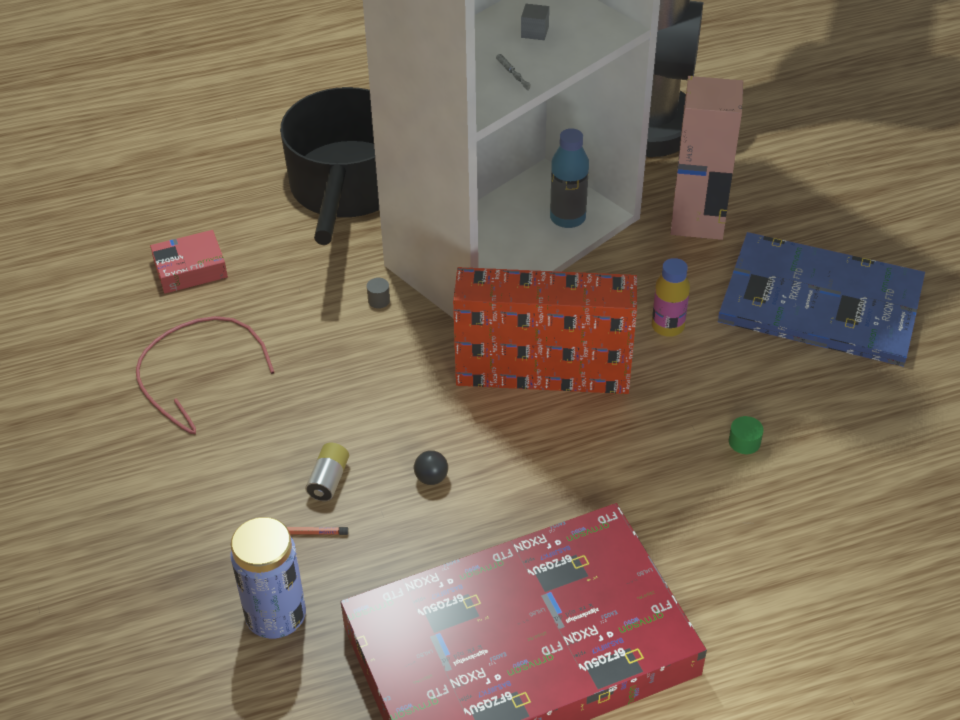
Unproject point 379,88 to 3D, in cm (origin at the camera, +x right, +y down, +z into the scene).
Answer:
(-11.7, -31.7, 168.7)

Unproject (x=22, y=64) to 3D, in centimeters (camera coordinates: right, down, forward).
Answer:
(-70.5, -45.6, 222.9)

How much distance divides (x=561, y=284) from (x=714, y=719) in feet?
1.704

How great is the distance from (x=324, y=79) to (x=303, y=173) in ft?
1.008

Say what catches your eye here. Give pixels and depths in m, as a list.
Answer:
- bottle (569, 181): 1.882 m

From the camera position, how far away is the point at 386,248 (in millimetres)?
1883

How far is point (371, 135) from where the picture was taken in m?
2.072

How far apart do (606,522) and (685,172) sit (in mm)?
533

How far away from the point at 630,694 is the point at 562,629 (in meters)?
0.093

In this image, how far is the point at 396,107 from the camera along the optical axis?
66.17 inches

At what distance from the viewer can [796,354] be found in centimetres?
179.6

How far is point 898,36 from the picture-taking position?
225.5 centimetres

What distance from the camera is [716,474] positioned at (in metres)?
1.668

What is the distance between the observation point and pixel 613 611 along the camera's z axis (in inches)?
58.42

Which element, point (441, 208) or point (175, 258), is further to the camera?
point (175, 258)

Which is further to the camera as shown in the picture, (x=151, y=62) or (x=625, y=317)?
(x=151, y=62)

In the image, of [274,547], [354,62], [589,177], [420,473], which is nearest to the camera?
[274,547]

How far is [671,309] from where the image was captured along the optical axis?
70.23 inches
